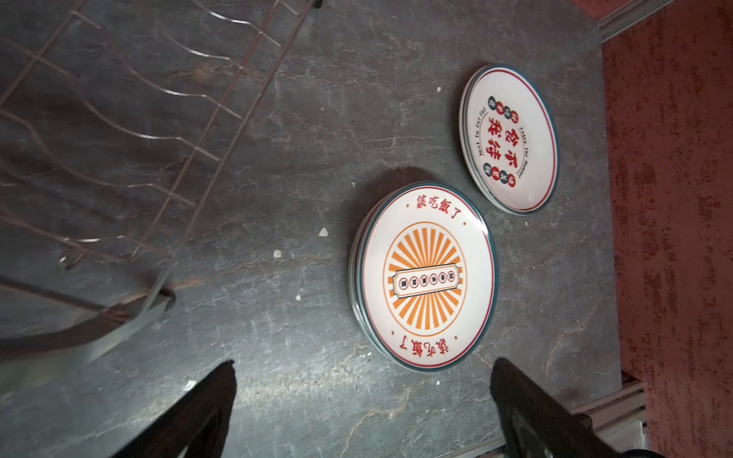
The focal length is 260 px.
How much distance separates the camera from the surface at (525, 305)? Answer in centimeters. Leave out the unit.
38.6
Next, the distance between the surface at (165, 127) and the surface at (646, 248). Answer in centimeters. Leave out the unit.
81.6
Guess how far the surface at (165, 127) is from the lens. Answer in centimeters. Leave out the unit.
21.0
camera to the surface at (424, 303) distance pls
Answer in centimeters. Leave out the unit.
27.1
